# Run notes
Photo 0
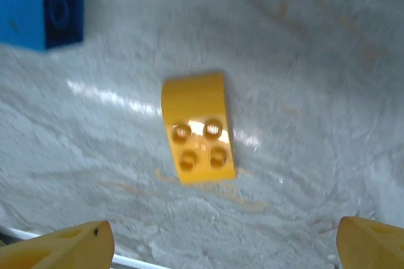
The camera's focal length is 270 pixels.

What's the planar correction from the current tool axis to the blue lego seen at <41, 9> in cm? Roughly 7.1 centimeters to the left and 7.0 centimeters up.
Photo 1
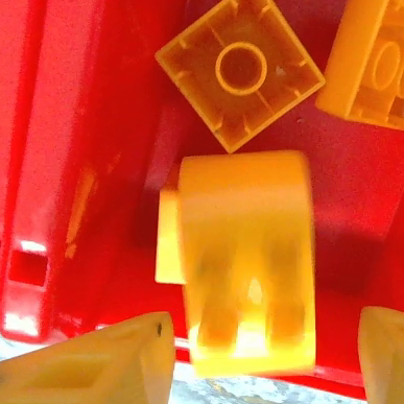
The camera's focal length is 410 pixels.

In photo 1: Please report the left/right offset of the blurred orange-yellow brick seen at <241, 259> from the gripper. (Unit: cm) About 0.6 centimeters to the left, I think.
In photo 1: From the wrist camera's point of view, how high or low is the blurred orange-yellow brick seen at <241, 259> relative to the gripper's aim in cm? It's 0.9 centimeters up.
